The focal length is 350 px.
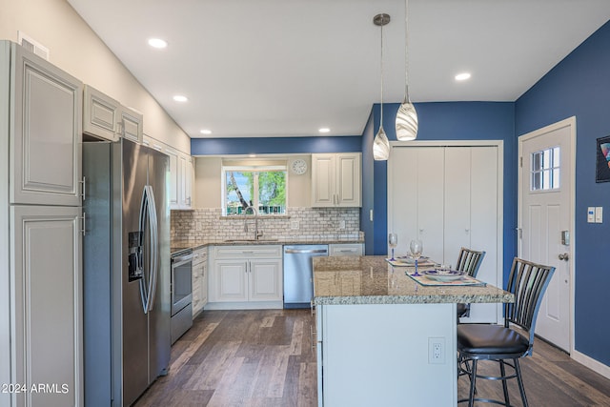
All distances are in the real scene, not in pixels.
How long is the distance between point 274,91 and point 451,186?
2243 mm

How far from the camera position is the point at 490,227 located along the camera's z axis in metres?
4.01

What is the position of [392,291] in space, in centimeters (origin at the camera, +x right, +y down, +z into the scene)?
(45, 45, 181)

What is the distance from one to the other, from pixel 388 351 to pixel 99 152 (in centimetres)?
205

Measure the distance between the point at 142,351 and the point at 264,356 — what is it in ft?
3.64

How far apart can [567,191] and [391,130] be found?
68.7 inches

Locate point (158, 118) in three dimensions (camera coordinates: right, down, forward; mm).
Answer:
(-1634, -947, 3953)

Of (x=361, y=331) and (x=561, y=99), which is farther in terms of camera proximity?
(x=561, y=99)

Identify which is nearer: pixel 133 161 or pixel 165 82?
pixel 133 161

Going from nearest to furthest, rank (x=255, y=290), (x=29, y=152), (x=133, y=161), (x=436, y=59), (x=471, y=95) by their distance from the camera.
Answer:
1. (x=29, y=152)
2. (x=133, y=161)
3. (x=436, y=59)
4. (x=471, y=95)
5. (x=255, y=290)

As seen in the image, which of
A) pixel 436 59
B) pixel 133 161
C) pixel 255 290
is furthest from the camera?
pixel 255 290

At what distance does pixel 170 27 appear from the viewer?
2.72 metres

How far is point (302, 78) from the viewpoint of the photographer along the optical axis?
3.51 meters

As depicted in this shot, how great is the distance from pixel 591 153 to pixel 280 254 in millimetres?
3389

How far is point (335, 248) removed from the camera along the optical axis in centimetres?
467

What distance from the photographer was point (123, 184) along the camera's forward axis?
2.24m

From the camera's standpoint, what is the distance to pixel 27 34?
82.3 inches

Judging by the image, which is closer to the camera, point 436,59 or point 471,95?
point 436,59

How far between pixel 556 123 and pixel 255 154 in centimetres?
357

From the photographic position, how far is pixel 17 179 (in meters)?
1.63

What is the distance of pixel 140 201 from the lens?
243 centimetres

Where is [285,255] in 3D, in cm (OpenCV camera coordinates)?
(-26, 69, 467)

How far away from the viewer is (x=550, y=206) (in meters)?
3.45
